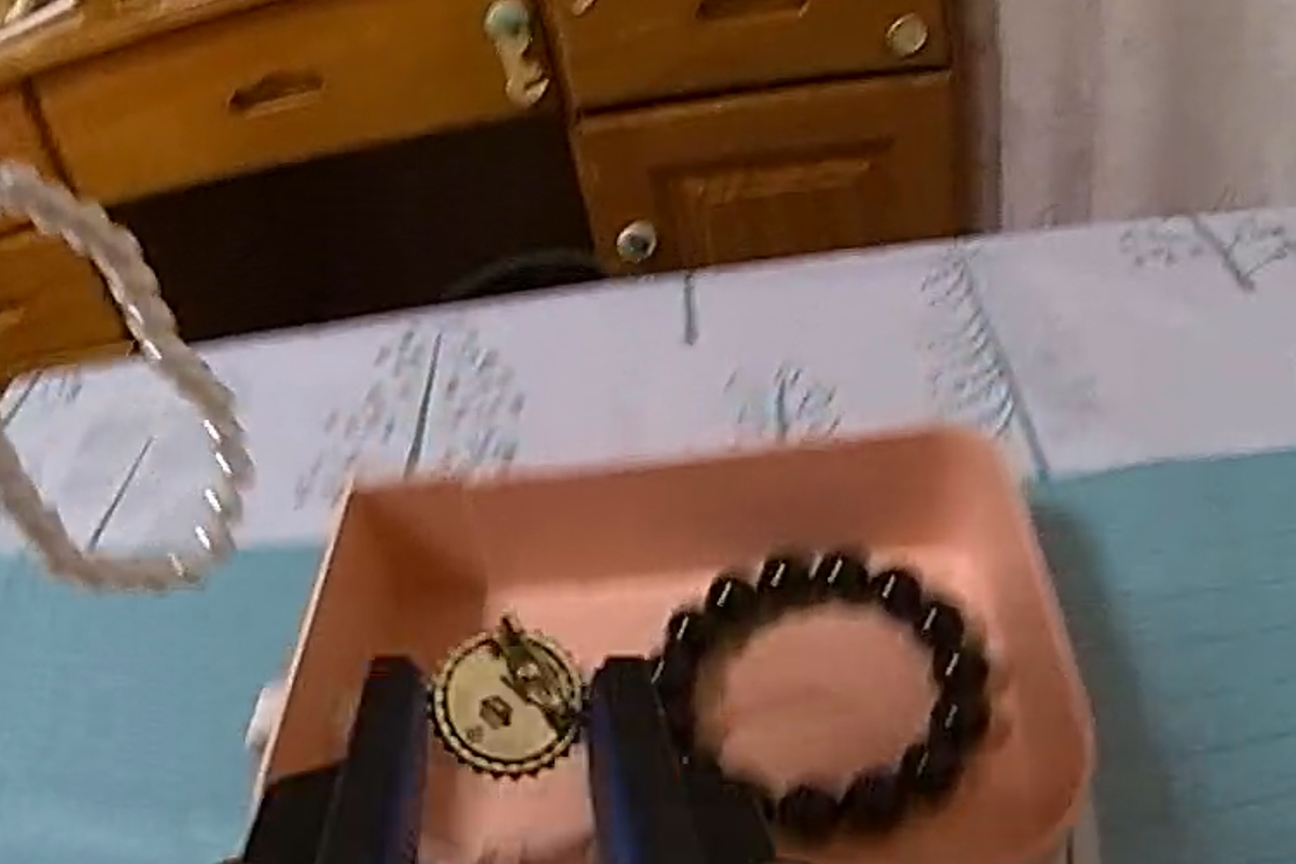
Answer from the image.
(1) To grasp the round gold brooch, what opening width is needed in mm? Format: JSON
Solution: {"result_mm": 19}
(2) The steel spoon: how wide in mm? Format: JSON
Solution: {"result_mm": null}
